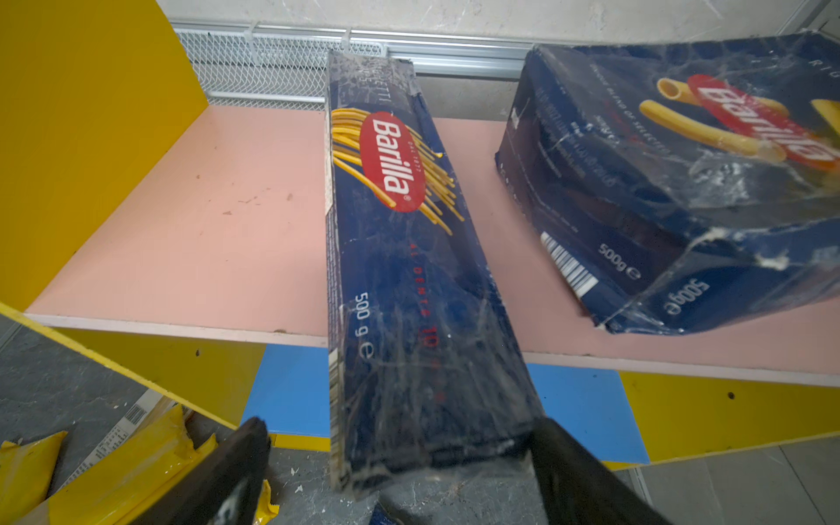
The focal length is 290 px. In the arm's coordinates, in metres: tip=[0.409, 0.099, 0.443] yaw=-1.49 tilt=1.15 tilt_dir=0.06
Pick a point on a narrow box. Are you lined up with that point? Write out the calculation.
Narrow box: pixel (408, 273)
Going straight down, the gripper lands at: (399, 430)
Error right in the picture ≈ 0.003 m
Error up in the picture ≈ 0.048 m
Picture right, in the arm's axes = (cos(yaw), sin(yaw)) = (cos(-1.49), sin(-1.49)) = (0.081, -0.997)
Picture up, in the arm's axes = (-sin(yaw), cos(yaw)) = (0.997, 0.081)
Move = error right × picture right + error up × picture up = 0.003 × (0.081, -0.997) + 0.048 × (0.997, 0.081) = (0.048, 0.001) m
New position = tip + move = (0.409, 0.099) + (0.048, 0.001) = (0.457, 0.100) m
Distance to move = √(0.048² + 0.001²) = 0.048 m
Lined up (within 0.02 m)? 0.048 ≥ 0.02, so no
